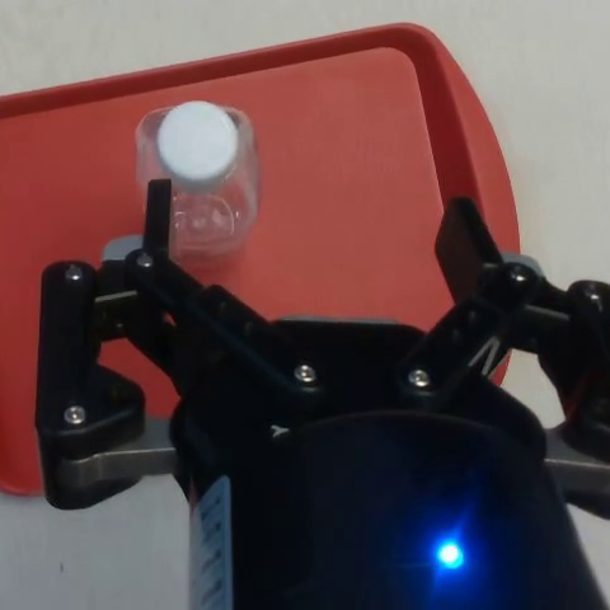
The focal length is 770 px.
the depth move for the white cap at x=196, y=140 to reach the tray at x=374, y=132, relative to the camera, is farther
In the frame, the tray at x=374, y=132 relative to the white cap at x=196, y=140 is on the right.
